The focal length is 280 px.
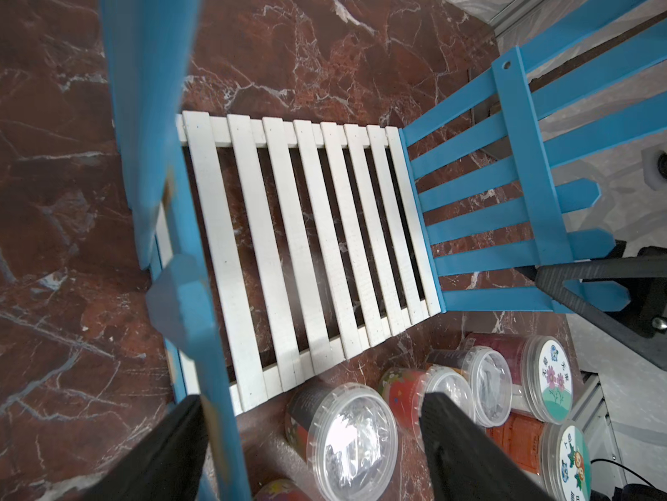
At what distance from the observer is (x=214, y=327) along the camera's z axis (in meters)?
0.071

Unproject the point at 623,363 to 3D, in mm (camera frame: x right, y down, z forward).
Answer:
(560, 205, 585)

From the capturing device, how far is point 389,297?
294mm

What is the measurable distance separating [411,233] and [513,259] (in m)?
0.099

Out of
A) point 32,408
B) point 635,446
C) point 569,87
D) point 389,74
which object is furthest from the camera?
point 635,446

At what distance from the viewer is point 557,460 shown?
300mm

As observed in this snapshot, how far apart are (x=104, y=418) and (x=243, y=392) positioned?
0.084m

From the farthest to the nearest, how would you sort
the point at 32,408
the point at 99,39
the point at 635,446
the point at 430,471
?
1. the point at 635,446
2. the point at 99,39
3. the point at 32,408
4. the point at 430,471

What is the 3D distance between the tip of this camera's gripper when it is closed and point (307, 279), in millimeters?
149

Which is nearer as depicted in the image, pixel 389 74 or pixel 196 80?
pixel 196 80

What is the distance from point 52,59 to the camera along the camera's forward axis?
6.86 inches

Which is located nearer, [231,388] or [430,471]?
[430,471]

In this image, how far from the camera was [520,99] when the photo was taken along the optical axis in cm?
24.5

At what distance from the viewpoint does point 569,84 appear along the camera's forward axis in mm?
230

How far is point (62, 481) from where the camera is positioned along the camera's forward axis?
0.149m

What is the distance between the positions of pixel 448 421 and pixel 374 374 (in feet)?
0.736

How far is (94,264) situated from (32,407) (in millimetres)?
80

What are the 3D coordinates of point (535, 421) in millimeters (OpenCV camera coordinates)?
(223, 177, 329)

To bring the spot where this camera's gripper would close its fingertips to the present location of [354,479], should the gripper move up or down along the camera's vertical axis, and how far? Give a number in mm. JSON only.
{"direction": "down", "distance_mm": 94}

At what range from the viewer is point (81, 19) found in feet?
0.615

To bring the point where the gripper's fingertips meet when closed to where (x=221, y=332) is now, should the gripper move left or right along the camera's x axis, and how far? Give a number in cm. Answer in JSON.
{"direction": "left", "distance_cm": 7.9}

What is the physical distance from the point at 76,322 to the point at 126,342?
30mm

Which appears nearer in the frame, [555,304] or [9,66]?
[9,66]

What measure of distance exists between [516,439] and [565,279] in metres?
0.220

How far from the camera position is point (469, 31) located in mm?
545

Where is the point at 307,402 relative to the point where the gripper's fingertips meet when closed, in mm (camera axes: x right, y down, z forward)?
(-15, 60, 121)

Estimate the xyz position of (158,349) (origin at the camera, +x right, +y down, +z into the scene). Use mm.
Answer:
(-121, 63, 185)
